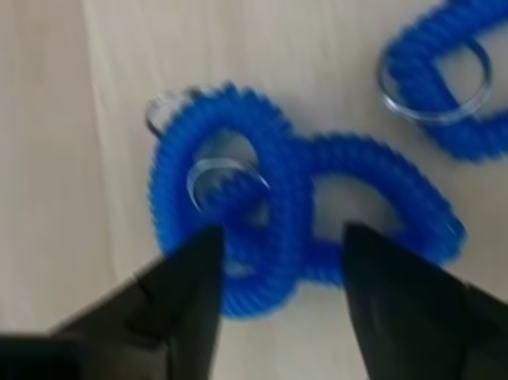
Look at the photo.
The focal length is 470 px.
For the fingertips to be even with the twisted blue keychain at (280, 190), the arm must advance 6 mm.
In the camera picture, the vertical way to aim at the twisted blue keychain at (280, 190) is up.
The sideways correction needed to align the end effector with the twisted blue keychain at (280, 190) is 1 mm left.
